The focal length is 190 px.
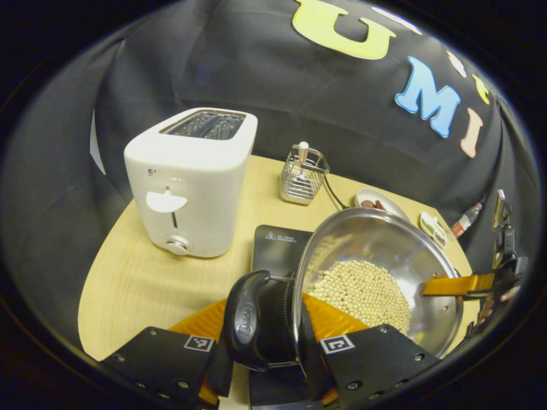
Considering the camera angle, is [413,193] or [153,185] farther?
[413,193]

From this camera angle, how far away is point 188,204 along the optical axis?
0.526ft

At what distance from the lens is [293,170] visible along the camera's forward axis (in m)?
0.36

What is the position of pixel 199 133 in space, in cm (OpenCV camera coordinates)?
(-9.1, -10.2, 19.8)

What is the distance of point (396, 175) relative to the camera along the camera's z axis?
24.30 inches

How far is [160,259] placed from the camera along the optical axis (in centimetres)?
22.2

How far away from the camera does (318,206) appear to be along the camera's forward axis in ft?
1.40

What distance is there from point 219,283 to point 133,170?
19.4 centimetres

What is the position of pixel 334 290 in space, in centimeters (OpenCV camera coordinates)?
(7.3, 11.4, 18.4)

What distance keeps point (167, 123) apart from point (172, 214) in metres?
0.14

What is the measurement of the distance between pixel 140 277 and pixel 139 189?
15.3 cm

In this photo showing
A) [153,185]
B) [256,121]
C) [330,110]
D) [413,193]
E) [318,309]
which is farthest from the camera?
[413,193]

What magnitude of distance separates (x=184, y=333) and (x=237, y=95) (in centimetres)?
54.3

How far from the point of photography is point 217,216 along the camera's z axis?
0.606 ft

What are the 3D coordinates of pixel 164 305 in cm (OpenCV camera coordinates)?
(-14.2, 14.8, 17.1)

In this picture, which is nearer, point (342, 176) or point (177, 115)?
point (177, 115)

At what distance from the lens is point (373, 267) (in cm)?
22.6

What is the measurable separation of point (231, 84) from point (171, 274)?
0.51 m

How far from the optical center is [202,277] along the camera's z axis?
22.3cm

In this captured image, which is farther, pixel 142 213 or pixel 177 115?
pixel 177 115

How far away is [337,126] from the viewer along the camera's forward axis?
1.601 ft

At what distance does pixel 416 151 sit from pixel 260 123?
61.7 centimetres

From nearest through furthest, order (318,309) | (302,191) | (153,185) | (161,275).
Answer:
(318,309), (153,185), (161,275), (302,191)
